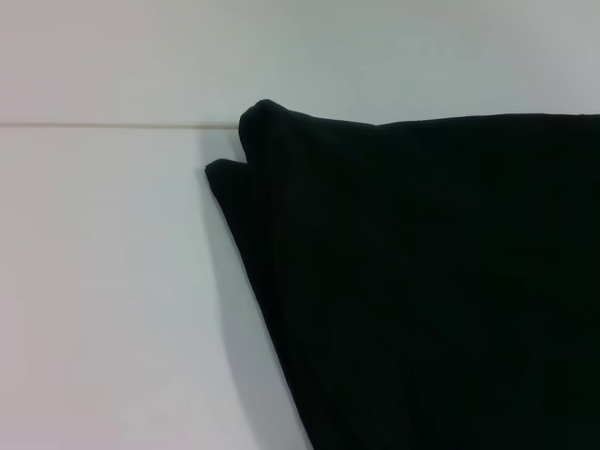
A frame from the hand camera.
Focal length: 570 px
pixel 520,227 depth (from camera): 12.8 inches
pixel 82,142 depth: 11.3 inches
d(pixel 546,114, pixel 82,142): 12.5 inches
pixel 201,97 camera depth: 13.3 inches
pixel 485,114 ↔ pixel 576,280 distance: 6.0 inches
pixel 576,280 z distance from camera: 12.1 inches
